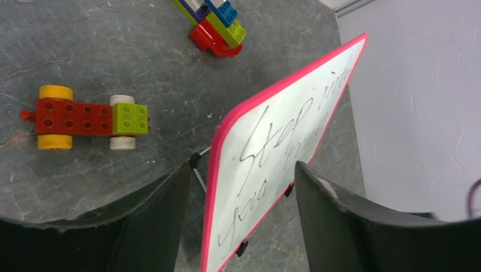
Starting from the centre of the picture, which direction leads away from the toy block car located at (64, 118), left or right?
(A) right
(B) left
(A) right

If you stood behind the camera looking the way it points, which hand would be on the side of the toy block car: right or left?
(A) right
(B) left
(B) left

